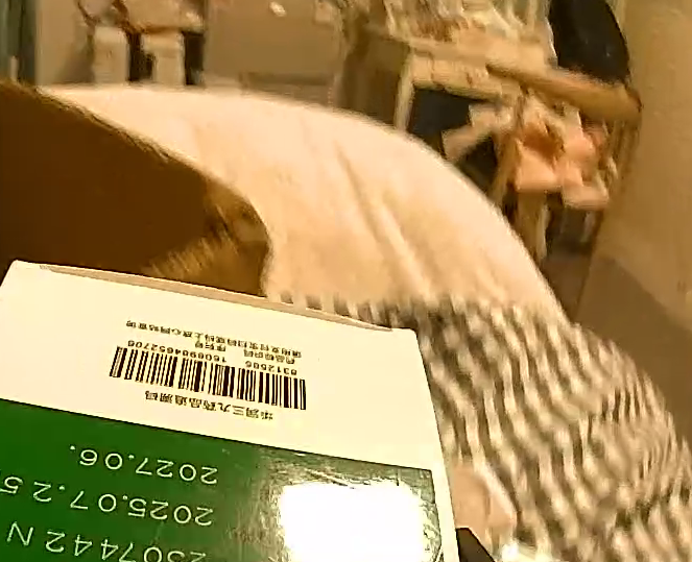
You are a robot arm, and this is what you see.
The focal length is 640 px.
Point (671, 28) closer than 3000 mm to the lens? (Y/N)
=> Y
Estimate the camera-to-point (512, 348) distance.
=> 420 mm
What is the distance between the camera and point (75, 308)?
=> 112 mm
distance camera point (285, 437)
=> 105 mm
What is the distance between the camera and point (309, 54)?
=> 1927 mm
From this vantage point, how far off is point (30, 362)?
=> 99 mm
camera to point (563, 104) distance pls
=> 1613 mm
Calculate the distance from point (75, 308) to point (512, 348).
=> 351 mm
